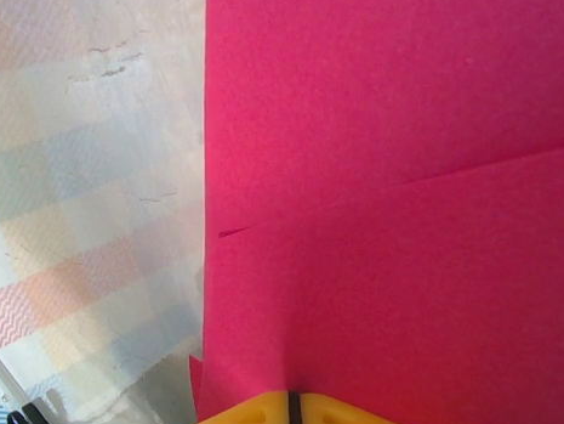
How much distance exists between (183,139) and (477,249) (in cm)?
5.6

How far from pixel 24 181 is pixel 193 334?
0.10 meters

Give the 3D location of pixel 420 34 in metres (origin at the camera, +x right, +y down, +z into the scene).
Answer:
(0.013, -0.017, 0.047)

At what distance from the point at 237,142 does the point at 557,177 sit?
1.72 inches

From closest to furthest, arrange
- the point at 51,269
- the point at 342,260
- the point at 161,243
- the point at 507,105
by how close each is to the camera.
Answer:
1. the point at 507,105
2. the point at 342,260
3. the point at 161,243
4. the point at 51,269

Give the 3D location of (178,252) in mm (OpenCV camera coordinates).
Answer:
(-23, 9, 106)

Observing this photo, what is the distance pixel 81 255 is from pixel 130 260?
1.55 inches

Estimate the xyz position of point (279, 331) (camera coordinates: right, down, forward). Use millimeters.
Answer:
(0, 21, 82)

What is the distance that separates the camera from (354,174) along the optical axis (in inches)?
2.32

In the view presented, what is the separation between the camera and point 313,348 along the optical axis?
7.8 cm

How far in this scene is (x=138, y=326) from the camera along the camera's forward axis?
5.67 inches

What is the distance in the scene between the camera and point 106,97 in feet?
0.34

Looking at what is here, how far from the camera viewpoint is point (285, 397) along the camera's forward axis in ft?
0.28

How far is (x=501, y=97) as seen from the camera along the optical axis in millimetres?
44

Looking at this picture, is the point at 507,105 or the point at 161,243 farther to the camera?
the point at 161,243

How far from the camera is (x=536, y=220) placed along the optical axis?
0.05 m

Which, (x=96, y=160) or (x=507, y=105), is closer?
(x=507, y=105)

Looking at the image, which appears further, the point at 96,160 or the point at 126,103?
the point at 96,160

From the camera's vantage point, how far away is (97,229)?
137 millimetres

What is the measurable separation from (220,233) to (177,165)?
17mm

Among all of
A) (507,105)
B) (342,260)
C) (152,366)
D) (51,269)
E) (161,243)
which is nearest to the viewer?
(507,105)

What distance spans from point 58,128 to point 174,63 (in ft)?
0.21

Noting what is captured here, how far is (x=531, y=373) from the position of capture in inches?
2.03
